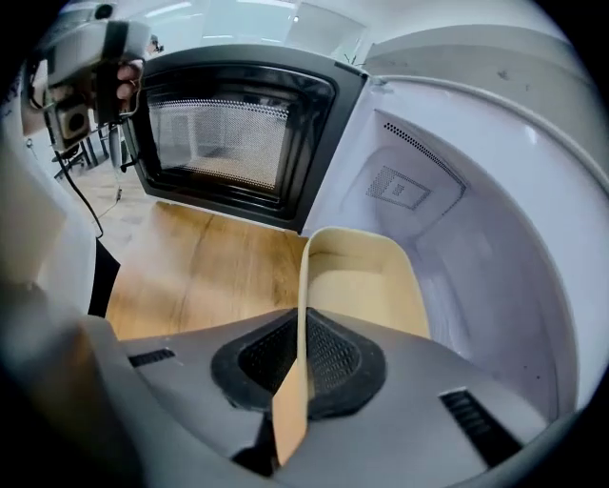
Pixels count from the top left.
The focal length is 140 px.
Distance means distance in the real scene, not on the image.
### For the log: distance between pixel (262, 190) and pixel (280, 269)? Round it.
About 13cm apart.

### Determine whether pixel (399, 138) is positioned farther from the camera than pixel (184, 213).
No

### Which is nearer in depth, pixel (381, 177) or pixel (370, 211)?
The closer one is pixel (381, 177).

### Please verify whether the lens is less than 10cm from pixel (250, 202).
No

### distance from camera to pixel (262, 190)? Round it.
21cm from the camera.

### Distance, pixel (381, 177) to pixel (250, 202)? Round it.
20cm

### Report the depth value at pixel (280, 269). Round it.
Approximately 22cm.

